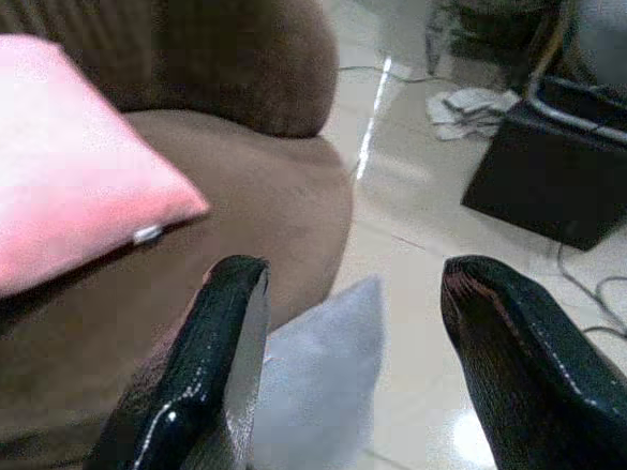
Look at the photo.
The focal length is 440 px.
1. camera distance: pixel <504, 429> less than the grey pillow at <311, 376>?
Yes
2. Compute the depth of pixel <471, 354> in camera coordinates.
I'd estimate 8.8 centimeters.
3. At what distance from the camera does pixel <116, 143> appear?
Roughly 49.3 centimeters.
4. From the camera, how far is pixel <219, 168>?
It's roughly 62.7 centimeters from the lens.
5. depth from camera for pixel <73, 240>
It's 44.5 centimeters away.
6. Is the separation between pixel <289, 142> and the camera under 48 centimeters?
No
